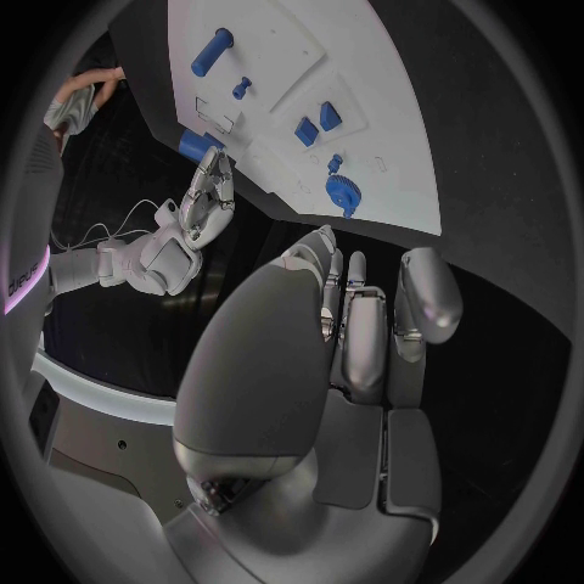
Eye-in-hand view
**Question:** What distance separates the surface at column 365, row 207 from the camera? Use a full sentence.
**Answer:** The distance between the lens and the surface at column 365, row 207 is 9.8 inches.

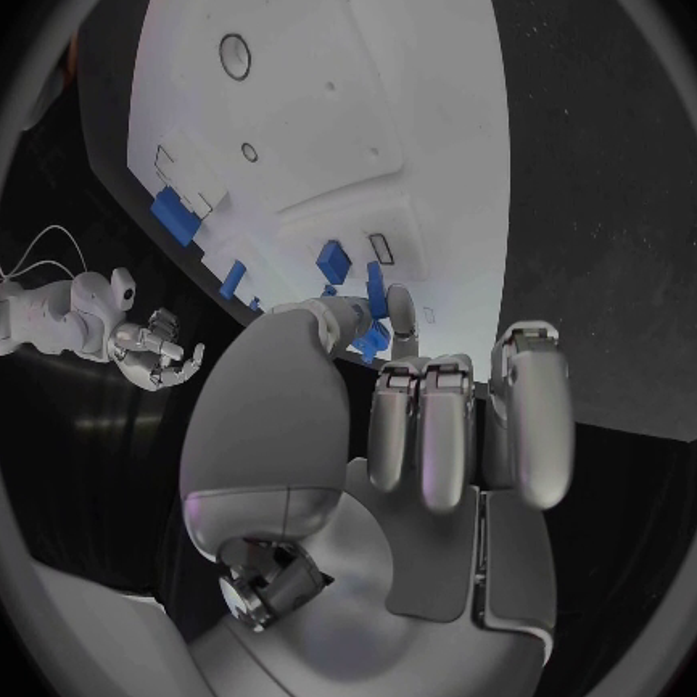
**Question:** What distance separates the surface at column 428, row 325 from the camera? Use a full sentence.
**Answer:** The distance between the lens and the surface at column 428, row 325 is 7.7 inches.

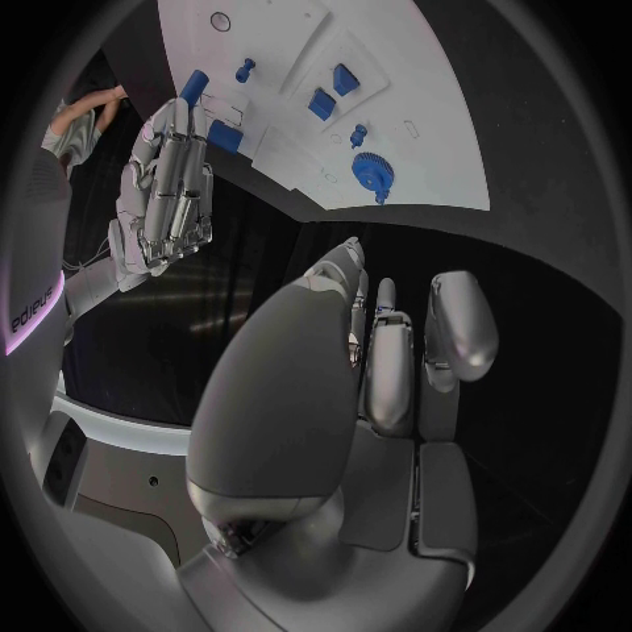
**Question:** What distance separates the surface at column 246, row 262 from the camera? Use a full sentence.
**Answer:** The distance between the lens and the surface at column 246, row 262 is 40.9 inches.

